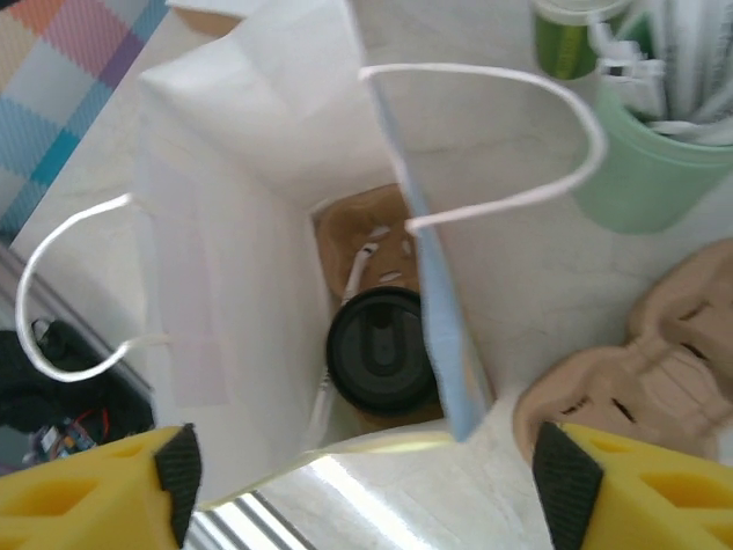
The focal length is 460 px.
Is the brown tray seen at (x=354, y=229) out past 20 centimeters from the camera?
yes
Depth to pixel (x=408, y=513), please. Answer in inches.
15.7 inches
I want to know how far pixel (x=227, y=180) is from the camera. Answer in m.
0.296 meters
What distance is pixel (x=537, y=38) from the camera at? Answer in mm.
399 millimeters
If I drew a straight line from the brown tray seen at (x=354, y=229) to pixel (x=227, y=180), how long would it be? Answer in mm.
176 millimeters
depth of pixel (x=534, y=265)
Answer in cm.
41.3 centimeters
